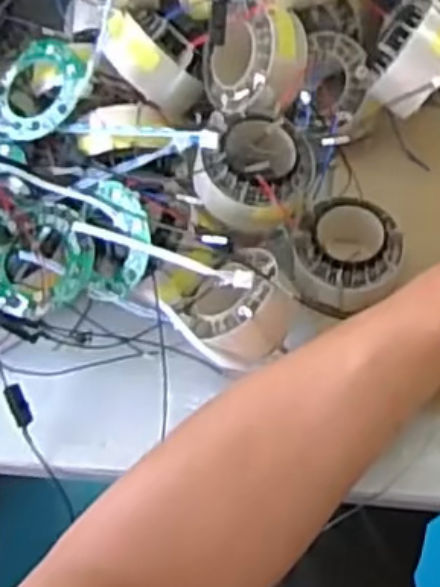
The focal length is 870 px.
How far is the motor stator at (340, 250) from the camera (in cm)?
52.1
